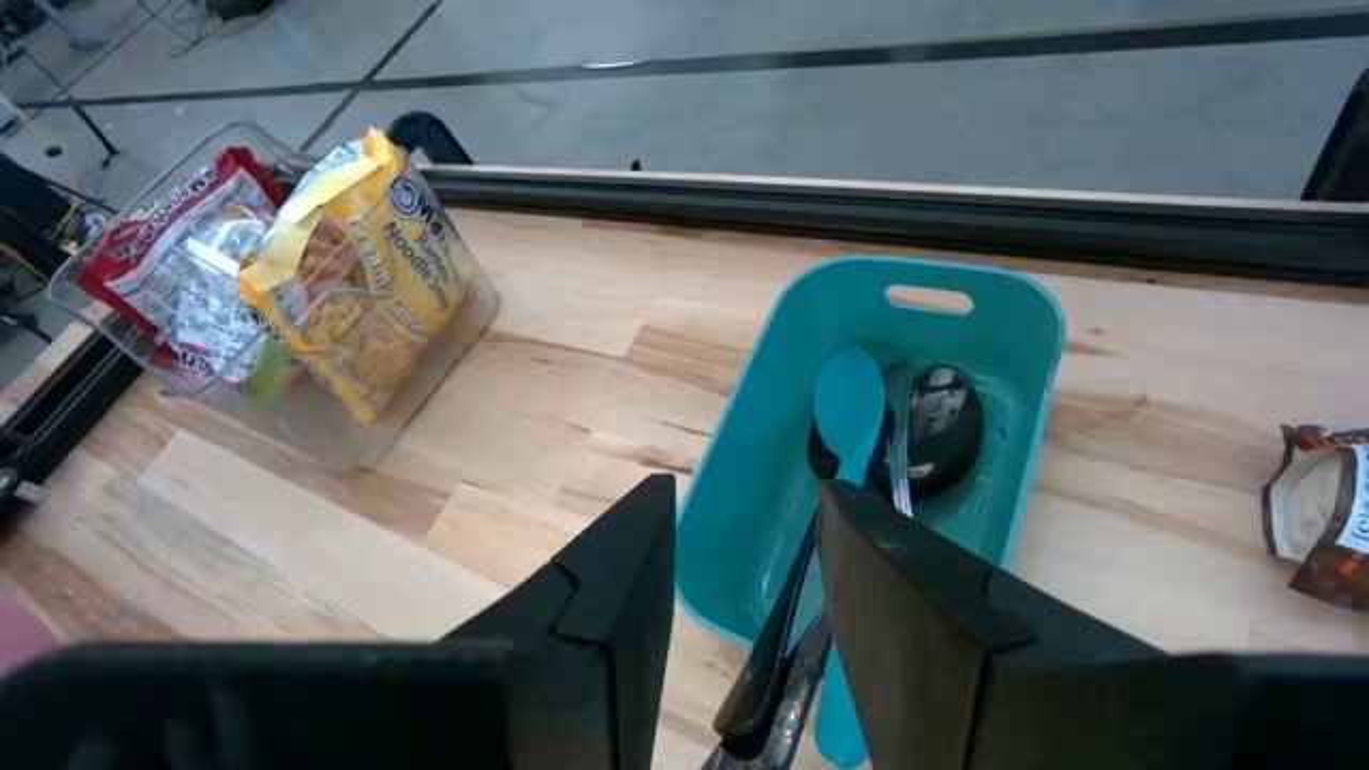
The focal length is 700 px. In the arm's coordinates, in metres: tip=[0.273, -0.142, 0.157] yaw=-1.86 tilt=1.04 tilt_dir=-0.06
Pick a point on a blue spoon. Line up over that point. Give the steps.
Blue spoon: pixel (848, 386)
Spot straight below the gripper: (898, 723)
Offset right in the picture ≈ 0.004 m
Offset up in the picture ≈ 0.125 m
Picture right, in the arm's axes = (cos(yaw), sin(yaw)) = (cos(-1.86), sin(-1.86)) = (-0.285, -0.958)
Picture up, in the arm's axes = (-sin(yaw), cos(yaw)) = (0.958, -0.285)
Move = offset right × picture right + offset up × picture up = 0.004 × (-0.285, -0.958) + 0.125 × (0.958, -0.285) = (0.119, -0.039) m
New position = tip + move = (0.273, -0.142) + (0.119, -0.039) = (0.392, -0.181) m
Distance to move = √(0.119² + (-0.039)²) = 0.125 m
Lined up before moving (within 0.02 m)? 0.125 ≥ 0.02, so no
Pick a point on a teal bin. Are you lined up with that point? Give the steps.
Teal bin: pixel (987, 330)
Spot straight below the gripper: (898, 723)
Offset right in the picture ≈ 0.061 m
Offset up in the picture ≈ 0.131 m
Picture right, in the arm's axes = (cos(yaw), sin(yaw)) = (cos(-1.86), sin(-1.86)) = (-0.285, -0.958)
Picture up, in the arm's axes = (-sin(yaw), cos(yaw)) = (0.958, -0.285)
Move = offset right × picture right + offset up × picture up = 0.061 × (-0.285, -0.958) + 0.131 × (0.958, -0.285) = (0.108, -0.096) m
New position = tip + move = (0.273, -0.142) + (0.108, -0.096) = (0.381, -0.238) m
Distance to move = √(0.108² + (-0.096)²) = 0.144 m
Lined up (within 0.02 m)? 0.144 ≥ 0.02, so no
